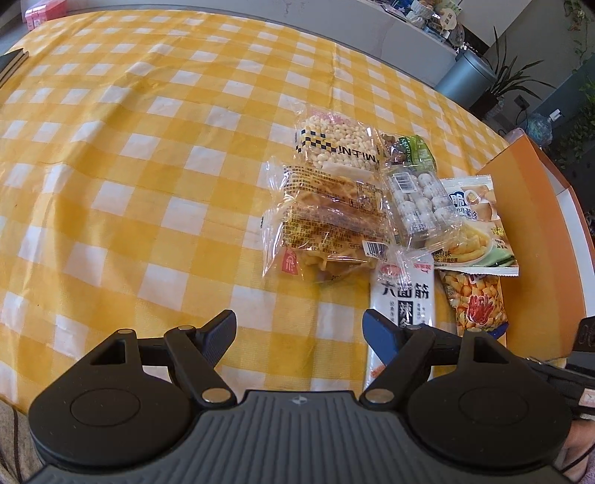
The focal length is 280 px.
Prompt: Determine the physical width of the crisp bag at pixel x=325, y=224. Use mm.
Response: Approx. 98 mm.

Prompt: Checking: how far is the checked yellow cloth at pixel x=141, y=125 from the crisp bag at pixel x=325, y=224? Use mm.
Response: Approx. 188 mm.

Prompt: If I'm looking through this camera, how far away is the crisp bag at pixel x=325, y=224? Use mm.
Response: Approx. 191 mm.

